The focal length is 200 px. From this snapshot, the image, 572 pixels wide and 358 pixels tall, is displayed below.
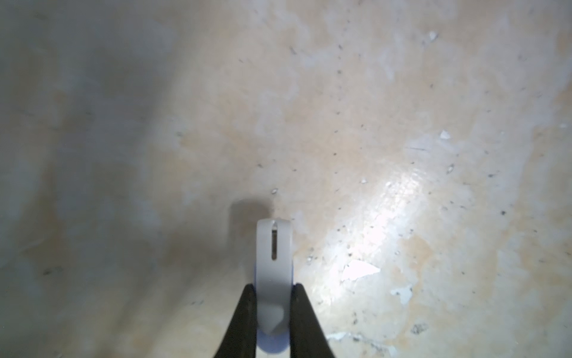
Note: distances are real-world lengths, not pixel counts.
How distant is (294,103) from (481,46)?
0.301ft

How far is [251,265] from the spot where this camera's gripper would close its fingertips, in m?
0.022

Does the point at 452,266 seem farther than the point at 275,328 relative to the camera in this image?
Yes

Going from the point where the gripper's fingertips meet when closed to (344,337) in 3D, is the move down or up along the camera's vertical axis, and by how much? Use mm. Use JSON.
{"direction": "down", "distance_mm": 35}

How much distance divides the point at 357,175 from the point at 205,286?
10.1 cm

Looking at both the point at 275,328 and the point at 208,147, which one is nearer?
the point at 275,328

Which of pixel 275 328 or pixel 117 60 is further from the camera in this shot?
pixel 117 60

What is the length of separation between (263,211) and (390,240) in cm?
7.0

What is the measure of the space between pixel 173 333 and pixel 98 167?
9.7 cm

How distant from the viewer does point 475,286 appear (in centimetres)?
11.1

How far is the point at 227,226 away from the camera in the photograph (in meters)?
0.108

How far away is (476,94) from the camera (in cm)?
9.7

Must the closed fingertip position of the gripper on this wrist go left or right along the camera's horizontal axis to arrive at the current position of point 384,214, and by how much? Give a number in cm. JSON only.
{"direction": "right", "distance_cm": 5.6}

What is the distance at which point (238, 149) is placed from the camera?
102 mm

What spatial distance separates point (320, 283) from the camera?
112mm

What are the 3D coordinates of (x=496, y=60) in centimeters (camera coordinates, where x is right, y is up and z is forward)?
(10.4, 5.3, 9.5)

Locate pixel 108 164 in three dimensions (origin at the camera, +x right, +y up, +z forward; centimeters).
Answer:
(-8.8, 0.7, 10.4)

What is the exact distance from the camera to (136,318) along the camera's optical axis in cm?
11.6

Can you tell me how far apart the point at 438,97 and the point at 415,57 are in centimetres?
2.1

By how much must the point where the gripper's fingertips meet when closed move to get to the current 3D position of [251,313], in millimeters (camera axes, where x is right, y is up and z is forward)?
(-9, 7, -25)

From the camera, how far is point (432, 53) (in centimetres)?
9.5

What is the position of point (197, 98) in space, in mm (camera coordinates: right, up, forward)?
(-40, 38, 99)

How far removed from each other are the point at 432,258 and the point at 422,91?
3.25 inches

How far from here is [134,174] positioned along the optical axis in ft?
0.344

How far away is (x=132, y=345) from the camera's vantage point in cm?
11.9
